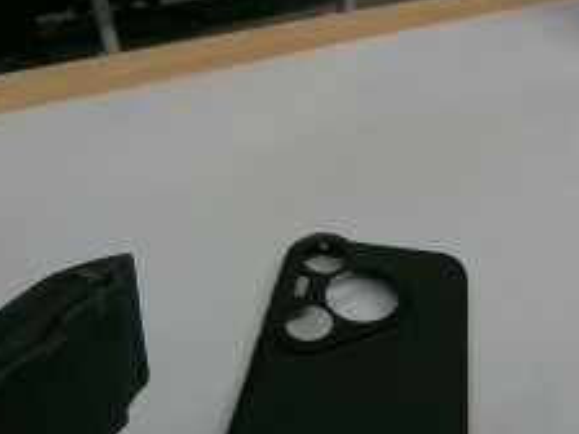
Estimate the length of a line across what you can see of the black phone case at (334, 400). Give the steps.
Real size ≈ 7.7 cm
Endpoints: (239, 400), (466, 400)
Apparent size = 466 − 239 = 227 px
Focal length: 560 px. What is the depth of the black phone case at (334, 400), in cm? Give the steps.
Depth = focal length × real size / apparent size = 560 × 7.7 / 227 = 19.0 cm
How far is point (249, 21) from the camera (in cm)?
197.8
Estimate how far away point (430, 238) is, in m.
0.265
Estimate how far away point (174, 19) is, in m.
1.948
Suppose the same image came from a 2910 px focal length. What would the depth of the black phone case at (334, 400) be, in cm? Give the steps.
Depth = focal length × real size / apparent size = 2910 × 7.7 / 227 = 98.7 cm
